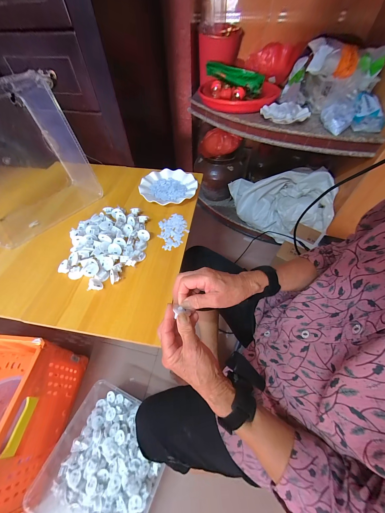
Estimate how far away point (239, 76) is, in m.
0.812
